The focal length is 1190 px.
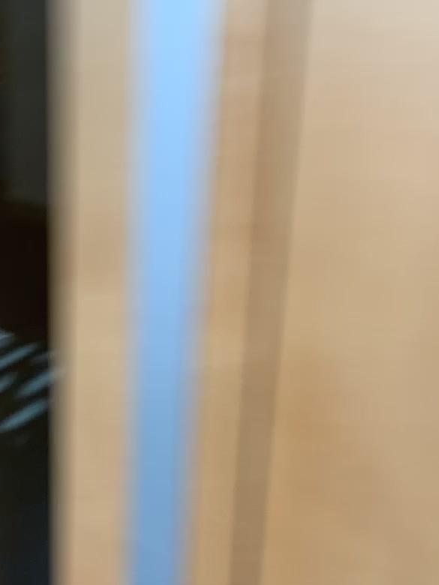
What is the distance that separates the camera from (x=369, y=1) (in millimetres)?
509

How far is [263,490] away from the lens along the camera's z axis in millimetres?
630

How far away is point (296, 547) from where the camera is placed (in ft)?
2.05

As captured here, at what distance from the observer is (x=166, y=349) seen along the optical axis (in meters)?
0.63

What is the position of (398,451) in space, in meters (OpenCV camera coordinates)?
(0.08, 0.08, 0.57)

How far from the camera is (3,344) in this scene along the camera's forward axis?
50.7 inches

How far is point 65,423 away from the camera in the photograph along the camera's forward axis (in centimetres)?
74

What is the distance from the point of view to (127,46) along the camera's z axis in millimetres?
590

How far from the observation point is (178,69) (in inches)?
22.5

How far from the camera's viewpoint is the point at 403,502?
58cm
